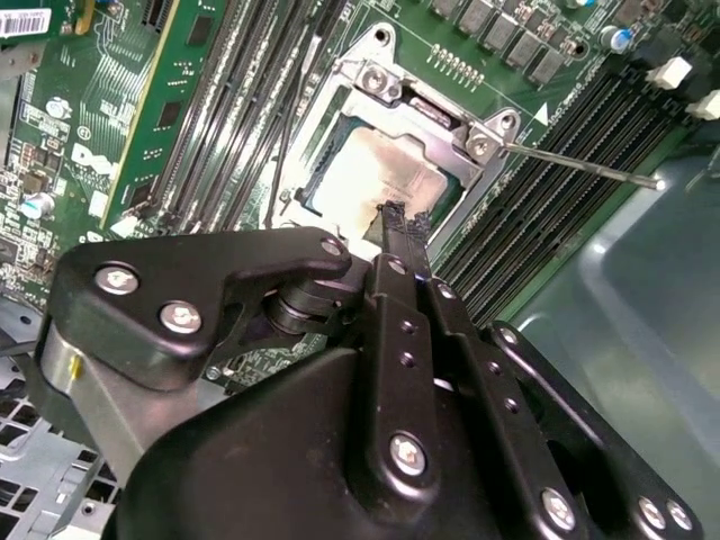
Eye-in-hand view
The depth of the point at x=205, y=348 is 69 millimetres.
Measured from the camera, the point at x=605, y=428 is 98 millimetres away.
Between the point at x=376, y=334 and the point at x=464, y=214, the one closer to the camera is the point at x=376, y=334.
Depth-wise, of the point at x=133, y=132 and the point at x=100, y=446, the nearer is the point at x=100, y=446.
